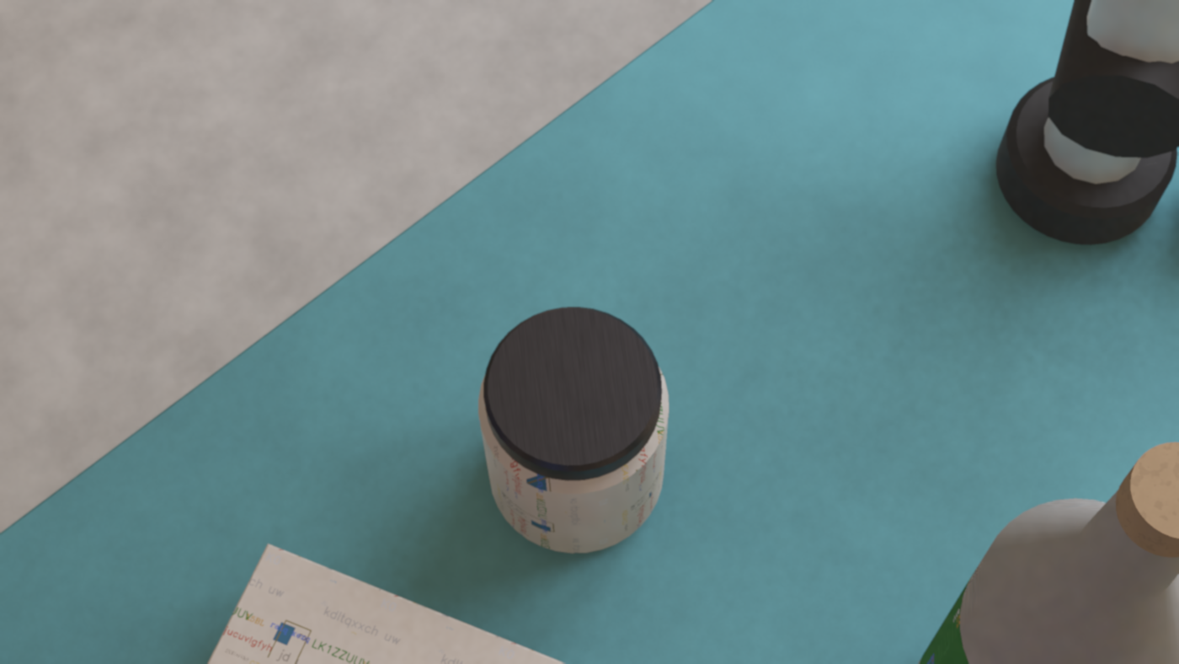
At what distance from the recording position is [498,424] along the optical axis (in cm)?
74.8

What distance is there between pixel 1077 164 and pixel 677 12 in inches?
41.15

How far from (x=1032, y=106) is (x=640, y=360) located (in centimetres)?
26.7

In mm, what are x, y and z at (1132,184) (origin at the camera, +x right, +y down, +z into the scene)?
(261, -71, 873)

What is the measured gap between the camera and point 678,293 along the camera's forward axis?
0.890 meters

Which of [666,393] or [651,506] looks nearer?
[666,393]

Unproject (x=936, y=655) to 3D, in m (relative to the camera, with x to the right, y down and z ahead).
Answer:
(0.137, 0.127, 0.714)

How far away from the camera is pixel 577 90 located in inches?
72.11

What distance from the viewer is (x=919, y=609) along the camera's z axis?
0.823 meters

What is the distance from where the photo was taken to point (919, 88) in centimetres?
93.8

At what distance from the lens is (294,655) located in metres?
0.764

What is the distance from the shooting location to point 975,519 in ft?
2.757

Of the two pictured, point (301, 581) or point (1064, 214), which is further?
point (1064, 214)

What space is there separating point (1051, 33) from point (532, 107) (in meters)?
0.925

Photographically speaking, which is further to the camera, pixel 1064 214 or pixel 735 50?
pixel 735 50

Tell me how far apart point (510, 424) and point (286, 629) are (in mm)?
132

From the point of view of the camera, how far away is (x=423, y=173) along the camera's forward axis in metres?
1.793
